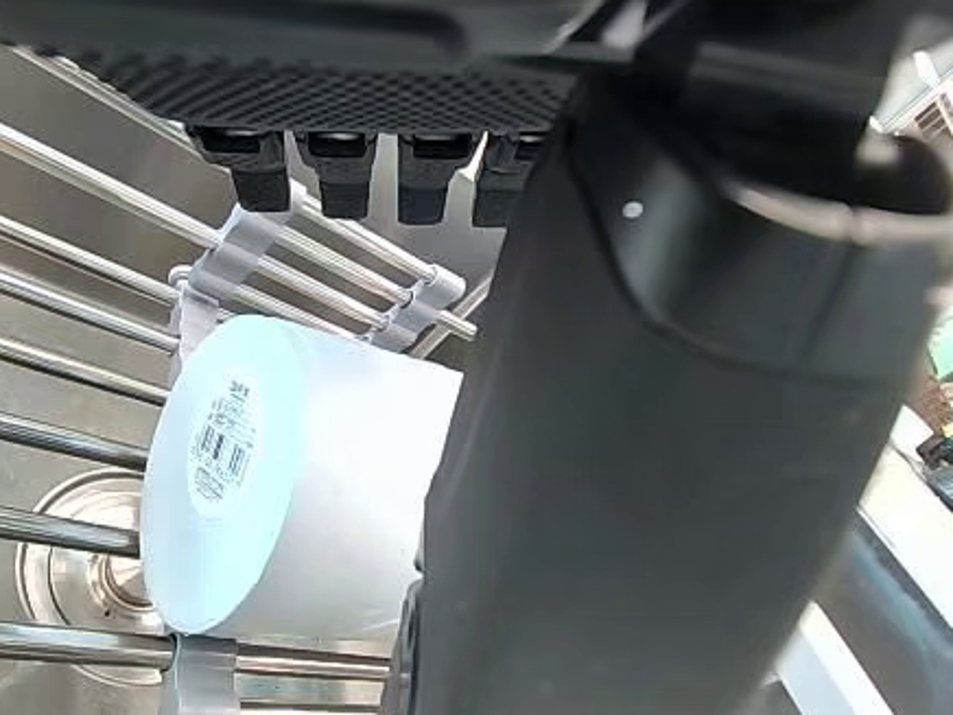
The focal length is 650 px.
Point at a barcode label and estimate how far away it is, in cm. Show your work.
Position in the image: (224, 440)
Edge pixels: (199, 510), (247, 381)
Size in the image = √((247 - 199)² + (510 - 381)²) = 138 px
Actual size ≈ 3.2 cm
Distance = focal length · actual size / size in the image = 650 · 3.2 / 138 = 15.1 cm
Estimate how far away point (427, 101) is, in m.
0.071
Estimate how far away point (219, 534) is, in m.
0.143
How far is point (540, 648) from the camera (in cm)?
5.6
